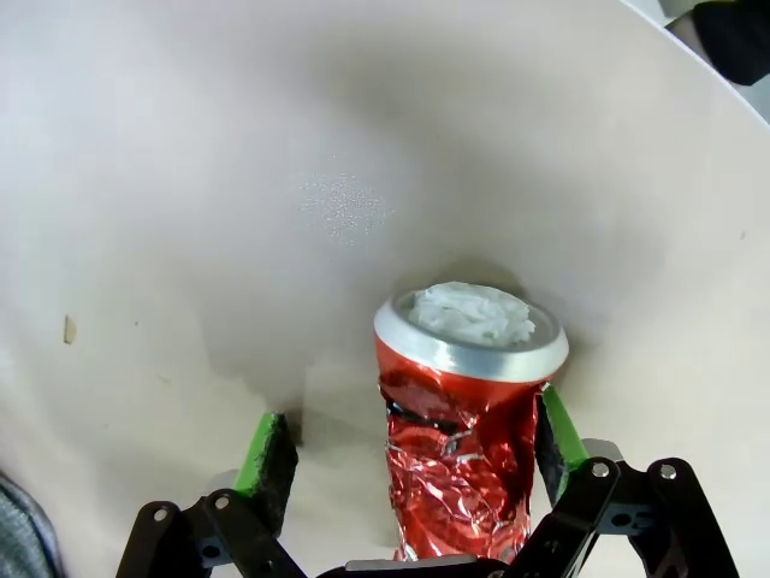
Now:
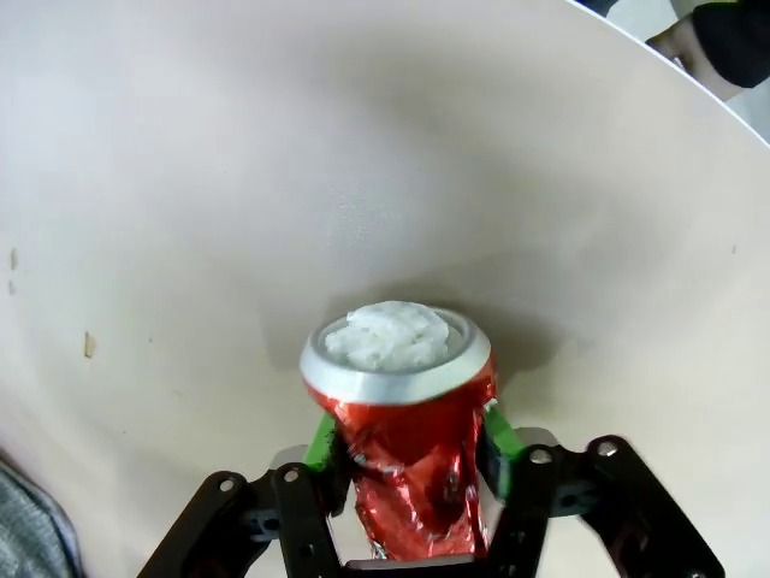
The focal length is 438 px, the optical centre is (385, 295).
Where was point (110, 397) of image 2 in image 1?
[89, 388]
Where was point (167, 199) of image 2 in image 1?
[157, 171]
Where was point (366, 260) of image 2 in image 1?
[372, 238]
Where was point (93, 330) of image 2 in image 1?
[73, 315]
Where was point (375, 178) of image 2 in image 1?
[385, 151]
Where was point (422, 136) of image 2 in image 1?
[436, 108]
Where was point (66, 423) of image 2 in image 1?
[43, 416]
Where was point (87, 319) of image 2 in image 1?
[66, 303]
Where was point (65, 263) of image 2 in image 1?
[44, 241]
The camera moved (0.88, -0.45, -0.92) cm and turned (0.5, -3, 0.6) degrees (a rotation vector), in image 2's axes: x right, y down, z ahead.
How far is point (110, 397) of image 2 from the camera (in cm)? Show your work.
In image 1: (89, 388)
Lens distortion: too large to triangulate
Depth by eye ≈ 16.2 cm
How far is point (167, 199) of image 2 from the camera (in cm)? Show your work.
In image 1: (157, 171)
Lens distortion: too large to triangulate
Depth by eye ≈ 13.5 cm
